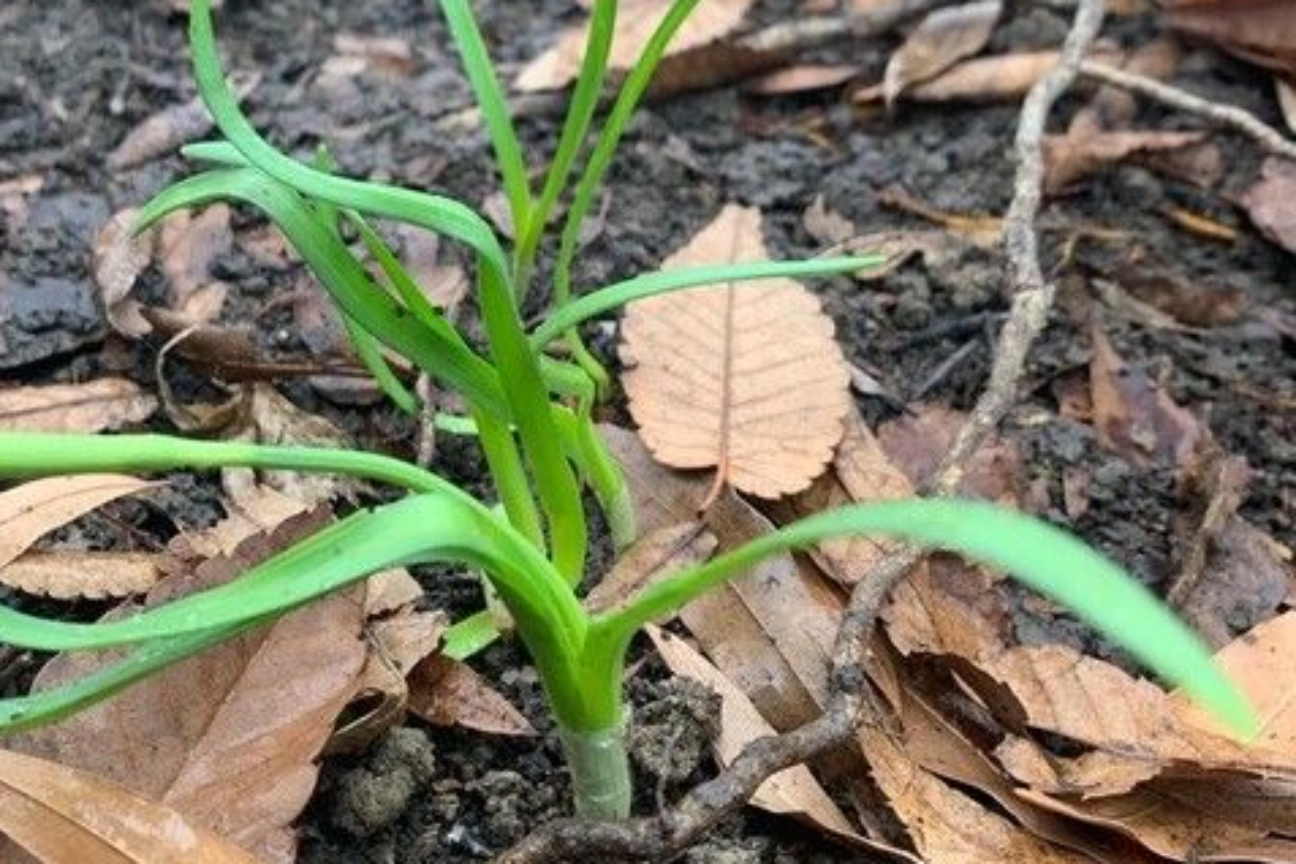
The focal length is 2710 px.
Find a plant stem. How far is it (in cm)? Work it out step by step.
Location: (599, 772)
Opposite edges: (588, 734), (612, 819)
Apparent span = √((612 - 588)² + (819 - 734)²) = 88 px
True span ≈ 1.0 cm
Depth = focal length · true span / apparent span = 2710 · 1.0 / 88 = 30.8 cm
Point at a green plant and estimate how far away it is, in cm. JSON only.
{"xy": [498, 414], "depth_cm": 31.8}
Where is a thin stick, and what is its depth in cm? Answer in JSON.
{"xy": [868, 590], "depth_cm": 33.7}
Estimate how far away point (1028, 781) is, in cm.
32.7
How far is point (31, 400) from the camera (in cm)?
38.1
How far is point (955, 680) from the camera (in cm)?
34.1
